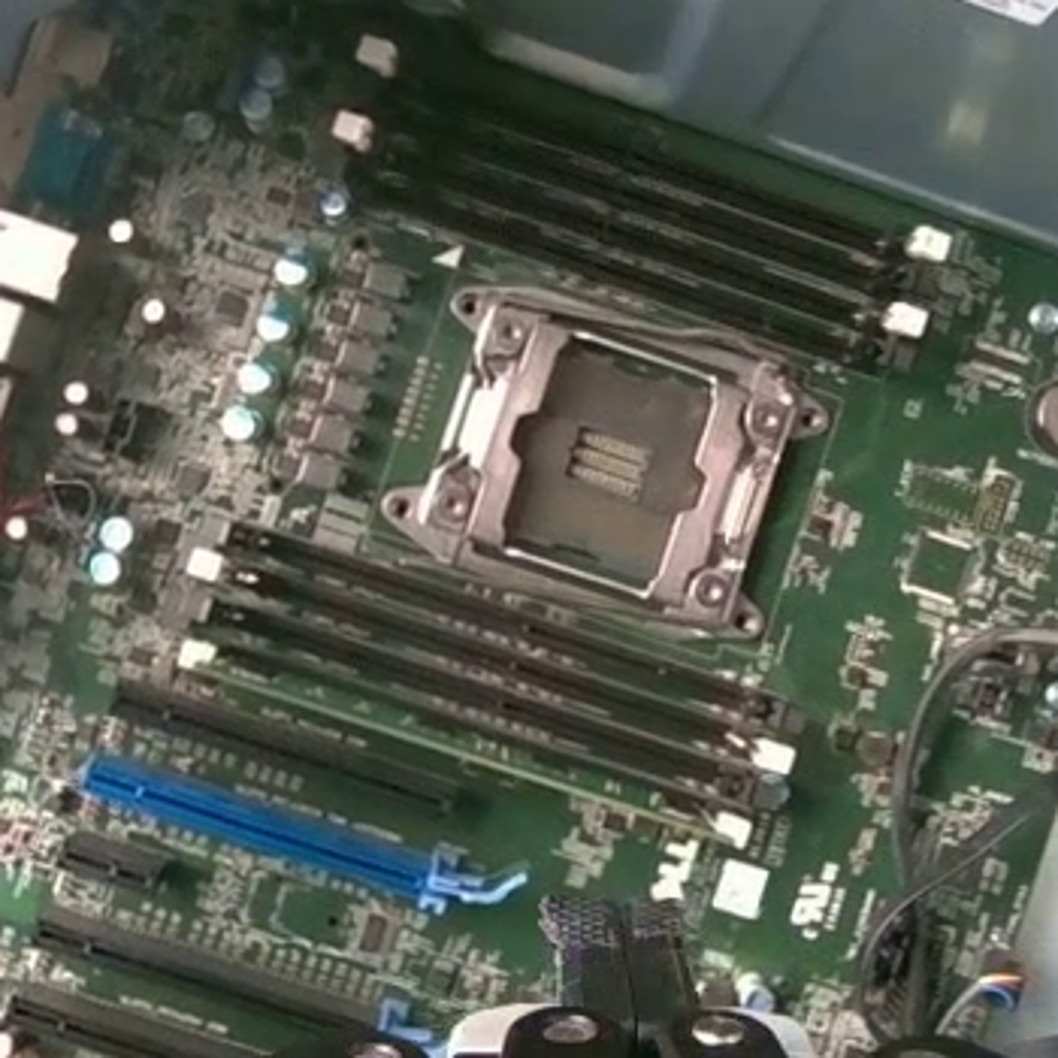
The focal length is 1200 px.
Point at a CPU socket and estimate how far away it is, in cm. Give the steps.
Pixel: (612, 445)
Edge pixels: (571, 598), (639, 325)
Apparent span = √((639 − 571)² + (598 − 325)²) = 281 px
Real span ≈ 7.4 cm
Depth = focal length × real span / apparent span = 1200 × 7.4 / 281 = 31.6 cm
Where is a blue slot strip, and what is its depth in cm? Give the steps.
Pixel: (122, 784)
Edge pixels: (81, 769), (503, 899)
Apparent span = √((503 − 81)² + (899 − 769)²) = 442 px
Real span ≈ 11.1 cm
Depth = focal length × real span / apparent span = 1200 × 11.1 / 442 = 30.1 cm
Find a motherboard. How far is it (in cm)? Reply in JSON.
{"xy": [545, 467], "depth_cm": 31.1}
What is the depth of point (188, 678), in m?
0.309
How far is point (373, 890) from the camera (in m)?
0.310
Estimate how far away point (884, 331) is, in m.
0.308
